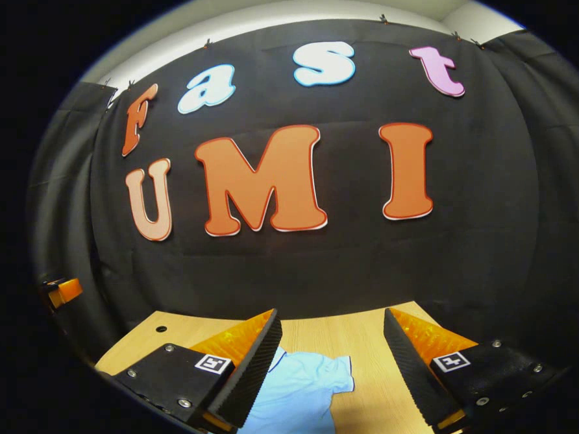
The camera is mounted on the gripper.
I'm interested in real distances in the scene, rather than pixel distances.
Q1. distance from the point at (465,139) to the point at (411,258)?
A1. 46.2 centimetres.

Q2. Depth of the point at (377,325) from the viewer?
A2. 50.0 centimetres.

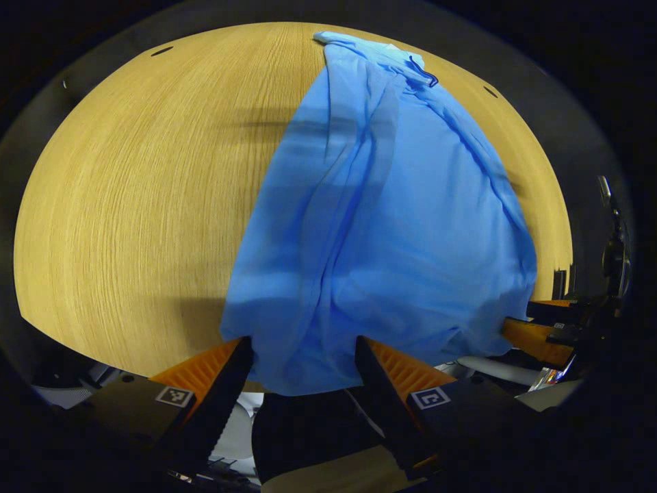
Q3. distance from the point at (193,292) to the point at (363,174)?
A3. 16.5 centimetres.

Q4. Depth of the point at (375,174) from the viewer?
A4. 16.0 centimetres.

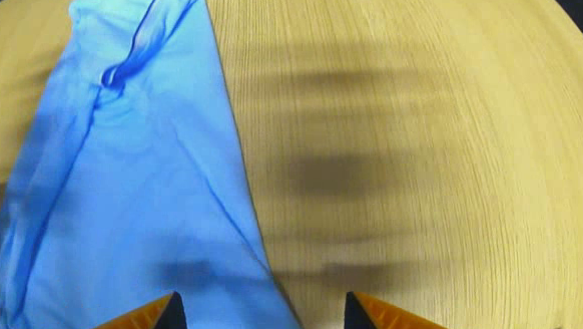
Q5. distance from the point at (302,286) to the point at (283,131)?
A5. 11.5 centimetres.

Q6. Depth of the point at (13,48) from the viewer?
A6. 32.1 centimetres.

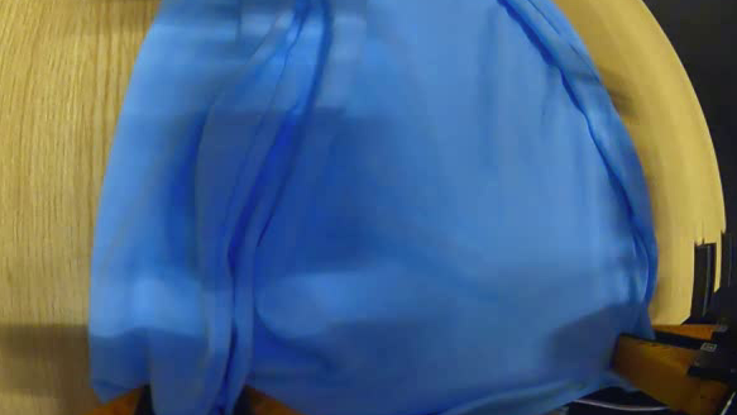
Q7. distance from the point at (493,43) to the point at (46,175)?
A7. 22.8 centimetres.

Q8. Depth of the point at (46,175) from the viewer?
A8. 11.1 centimetres.

